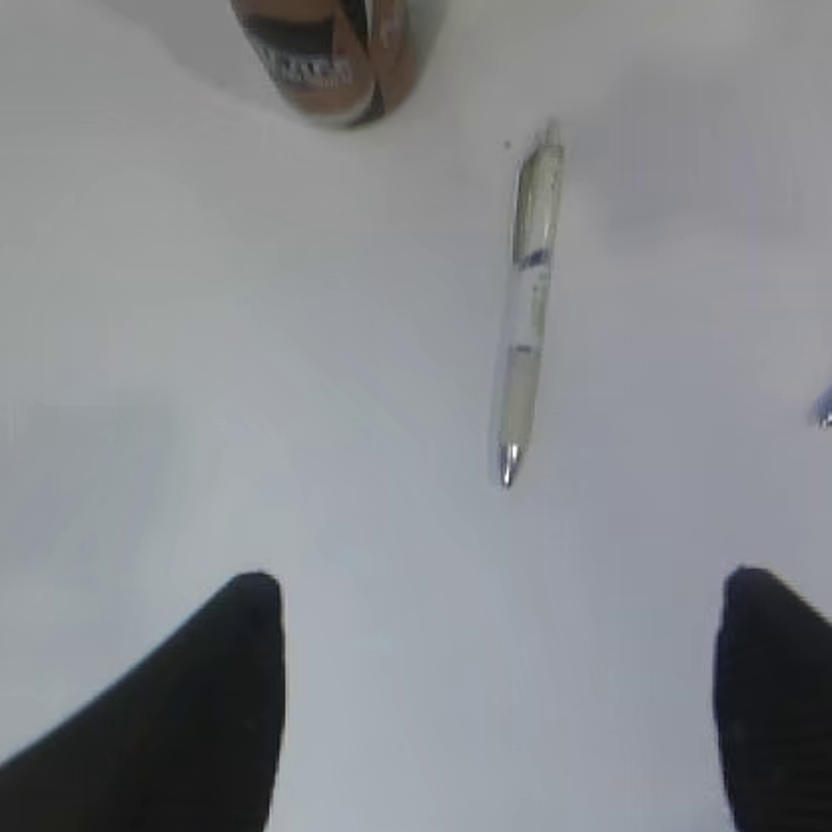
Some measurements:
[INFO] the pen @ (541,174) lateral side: right
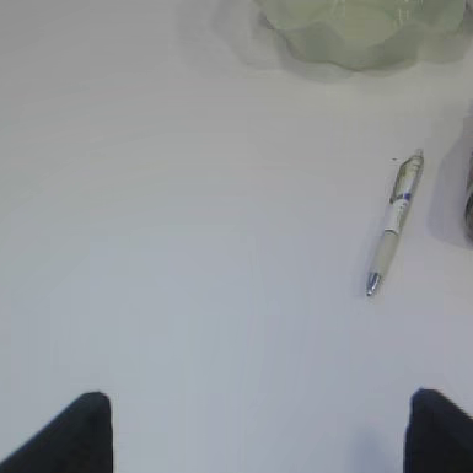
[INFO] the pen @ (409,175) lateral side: right
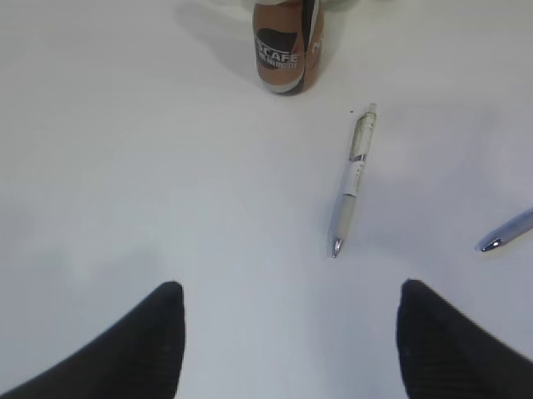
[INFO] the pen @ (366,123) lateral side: right
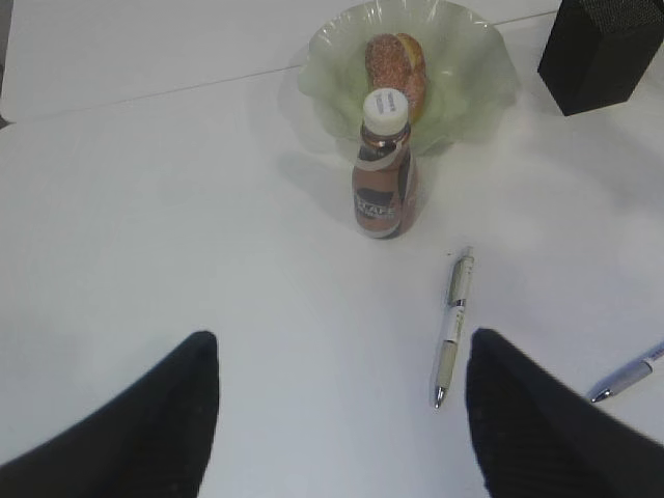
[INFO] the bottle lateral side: right
